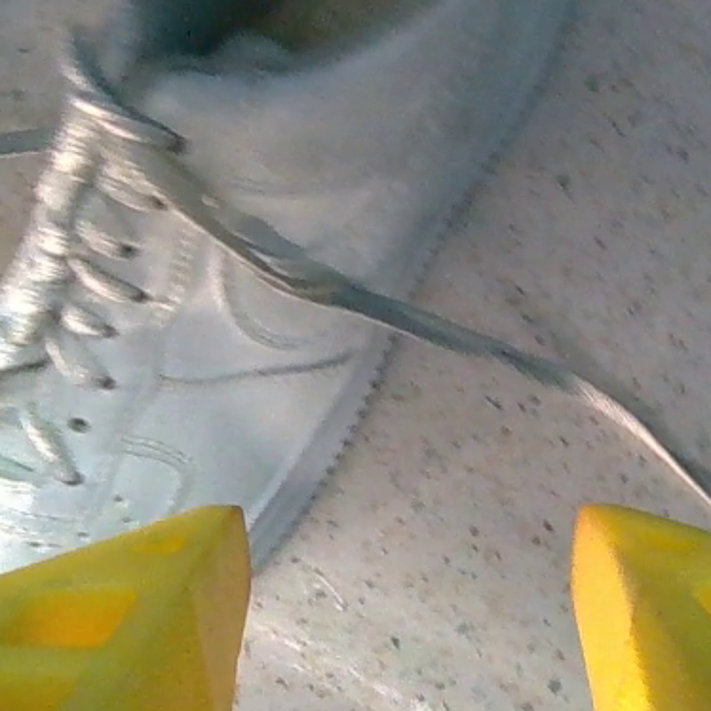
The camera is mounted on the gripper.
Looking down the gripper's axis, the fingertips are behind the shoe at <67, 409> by 0.070 metres.
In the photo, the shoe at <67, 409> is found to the left of the gripper.
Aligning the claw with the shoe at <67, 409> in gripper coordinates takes 0.078 metres left and 0.033 metres down.
